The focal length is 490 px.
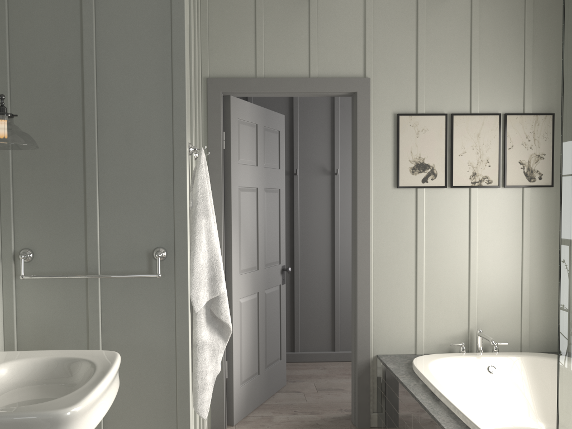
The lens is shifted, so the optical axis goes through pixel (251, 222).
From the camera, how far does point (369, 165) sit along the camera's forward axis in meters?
3.06

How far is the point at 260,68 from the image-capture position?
303cm

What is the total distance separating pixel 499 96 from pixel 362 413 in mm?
2170

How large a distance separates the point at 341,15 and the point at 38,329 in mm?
2447

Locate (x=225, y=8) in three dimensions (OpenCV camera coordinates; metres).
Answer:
(-0.16, -1.31, 3.02)

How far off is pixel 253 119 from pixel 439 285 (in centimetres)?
162

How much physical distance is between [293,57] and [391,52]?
612 millimetres

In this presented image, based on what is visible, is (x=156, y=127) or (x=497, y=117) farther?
(x=497, y=117)

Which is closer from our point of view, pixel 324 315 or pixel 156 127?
pixel 156 127

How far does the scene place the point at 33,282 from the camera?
2.03 m

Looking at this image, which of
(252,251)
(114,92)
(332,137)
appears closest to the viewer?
(114,92)

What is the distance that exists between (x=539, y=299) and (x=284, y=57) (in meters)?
2.22

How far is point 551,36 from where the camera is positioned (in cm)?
308

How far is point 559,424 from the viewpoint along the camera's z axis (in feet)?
4.69

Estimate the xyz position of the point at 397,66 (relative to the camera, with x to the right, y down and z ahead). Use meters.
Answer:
(0.91, -0.96, 3.06)

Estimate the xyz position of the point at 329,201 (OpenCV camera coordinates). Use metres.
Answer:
(0.70, -0.19, 4.40)

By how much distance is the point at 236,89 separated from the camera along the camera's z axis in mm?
3018

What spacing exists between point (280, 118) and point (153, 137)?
6.09ft

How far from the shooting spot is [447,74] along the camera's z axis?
10.1ft

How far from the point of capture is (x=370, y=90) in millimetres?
3054

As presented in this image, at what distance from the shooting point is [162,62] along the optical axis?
201cm

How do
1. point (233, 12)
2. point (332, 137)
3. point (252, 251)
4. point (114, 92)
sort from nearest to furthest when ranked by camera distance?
point (114, 92), point (233, 12), point (252, 251), point (332, 137)

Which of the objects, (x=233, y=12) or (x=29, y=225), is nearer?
(x=29, y=225)
